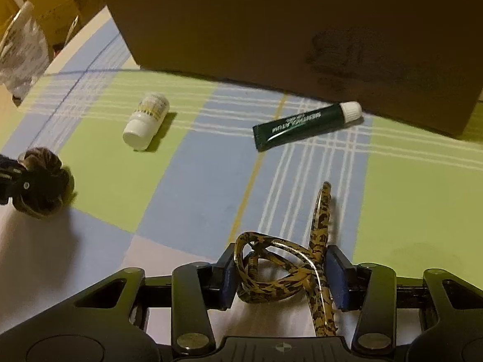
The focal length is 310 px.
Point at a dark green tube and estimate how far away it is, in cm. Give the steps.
Pixel: (305, 126)
Endpoints: (254, 140), (362, 110)
Span in pixels = √((362 − 254)² + (140 − 110)²) = 112 px
True span ≈ 8.4 cm
Depth = focal length × true span / span in pixels = 310 × 8.4 / 112 = 23.2 cm
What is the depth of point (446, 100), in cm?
18.8
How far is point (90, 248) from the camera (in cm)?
19.9
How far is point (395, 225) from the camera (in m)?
0.18
